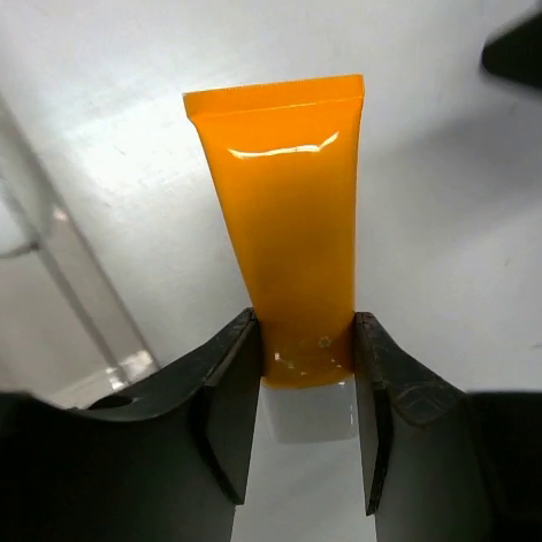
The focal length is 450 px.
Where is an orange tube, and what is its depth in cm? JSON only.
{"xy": [281, 142], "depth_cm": 11.4}
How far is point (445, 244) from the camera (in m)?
0.29
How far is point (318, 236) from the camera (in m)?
0.13
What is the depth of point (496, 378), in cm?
31.6
